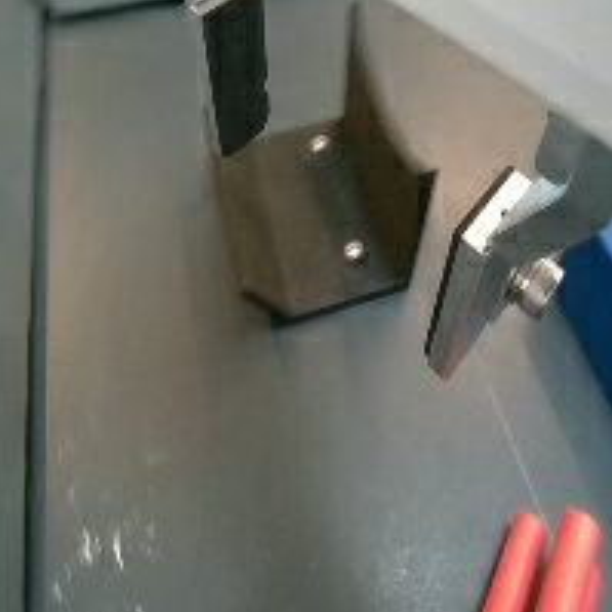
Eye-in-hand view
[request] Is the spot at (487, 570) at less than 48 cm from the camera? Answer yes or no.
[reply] yes
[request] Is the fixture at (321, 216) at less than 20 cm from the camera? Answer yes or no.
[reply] no
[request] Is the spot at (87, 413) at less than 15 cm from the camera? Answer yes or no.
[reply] no
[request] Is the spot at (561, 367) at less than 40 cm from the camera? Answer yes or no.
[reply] yes
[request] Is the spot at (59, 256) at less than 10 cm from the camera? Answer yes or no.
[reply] no
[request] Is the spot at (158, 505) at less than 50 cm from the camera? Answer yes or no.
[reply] yes
